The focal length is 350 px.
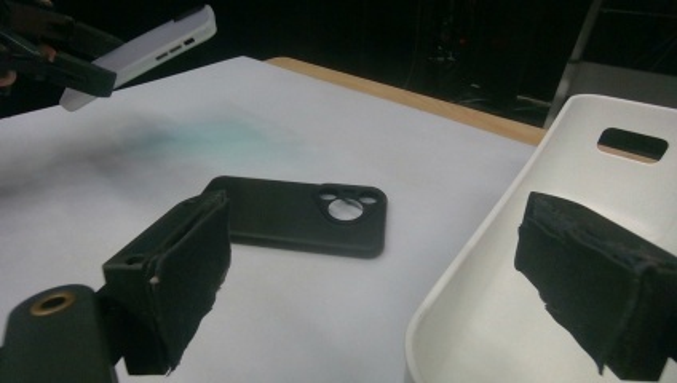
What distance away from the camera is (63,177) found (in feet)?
1.134

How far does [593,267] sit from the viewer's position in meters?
0.069

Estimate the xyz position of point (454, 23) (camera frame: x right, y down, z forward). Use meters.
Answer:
(0.625, -0.900, 1.839)

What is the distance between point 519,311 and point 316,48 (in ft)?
5.155

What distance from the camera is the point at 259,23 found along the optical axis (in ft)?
4.455

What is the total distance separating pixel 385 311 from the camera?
0.222 metres

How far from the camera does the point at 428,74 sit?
1.676 m

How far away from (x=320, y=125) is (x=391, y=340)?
28.9 centimetres

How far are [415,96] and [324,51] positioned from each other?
1165mm

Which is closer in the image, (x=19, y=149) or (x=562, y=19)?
(x=19, y=149)

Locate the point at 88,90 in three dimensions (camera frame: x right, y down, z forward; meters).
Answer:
(-0.196, -0.080, 0.271)

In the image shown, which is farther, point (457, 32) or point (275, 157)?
point (457, 32)

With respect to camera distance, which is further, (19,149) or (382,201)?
(19,149)

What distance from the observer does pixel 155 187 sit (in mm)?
332

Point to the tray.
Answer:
(513, 240)

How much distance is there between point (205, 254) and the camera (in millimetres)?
80

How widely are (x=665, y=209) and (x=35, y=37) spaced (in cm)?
51.9

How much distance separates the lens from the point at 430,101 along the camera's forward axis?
0.538 m
